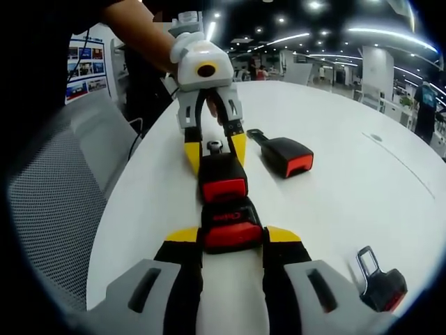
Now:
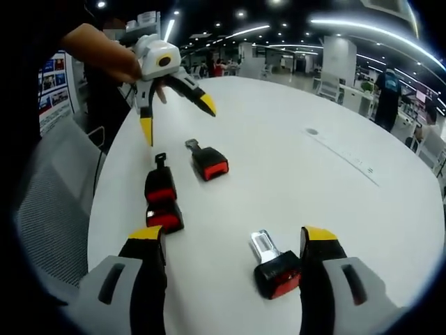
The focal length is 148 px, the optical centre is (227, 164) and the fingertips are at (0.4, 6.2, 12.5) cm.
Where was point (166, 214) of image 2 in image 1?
[240, 211]
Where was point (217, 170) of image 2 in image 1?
[300, 165]
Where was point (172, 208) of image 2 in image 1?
[244, 204]
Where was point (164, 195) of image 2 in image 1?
[232, 187]
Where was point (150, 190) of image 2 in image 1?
[210, 180]
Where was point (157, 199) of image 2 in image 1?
[222, 191]
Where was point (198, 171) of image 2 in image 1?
[273, 164]
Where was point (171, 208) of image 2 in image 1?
[243, 204]
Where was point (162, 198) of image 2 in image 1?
[230, 190]
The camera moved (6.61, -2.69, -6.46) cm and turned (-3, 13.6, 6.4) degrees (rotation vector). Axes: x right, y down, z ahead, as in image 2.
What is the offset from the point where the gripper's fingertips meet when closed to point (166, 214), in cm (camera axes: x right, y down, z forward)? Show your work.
Same point in image 1: (240, 211)
Lens distortion: too large to triangulate
Depth by eye ≈ 17.0 cm
Right of the camera ≈ -7.8 cm
Down from the camera ≈ 6.4 cm
From the fingertips = (right, down, depth) - fingertips = (-7.8, 6.4, 17.0) - (0.4, 6.2, 12.5) = (-8.2, 0.2, 4.5) cm
Would the fingertips close on that exact spot? no
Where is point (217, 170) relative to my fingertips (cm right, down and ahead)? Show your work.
Same point in image 1: (300, 165)
Lens distortion: too large to triangulate
Depth by eye ≈ 25.2 cm
Right of the camera = (x - centre x) * depth / focal length = (217 - 227) * 25.2 / 148 = -1.7 cm
Down from the camera = (y - centre y) * depth / focal length = (170 - 164) * 25.2 / 148 = 1.0 cm
From the fingertips = (right, down, depth) - fingertips = (-1.7, 1.0, 25.2) - (0.4, 6.2, 12.5) = (-2.1, -5.2, 12.7) cm
Would the fingertips close on that exact spot? no
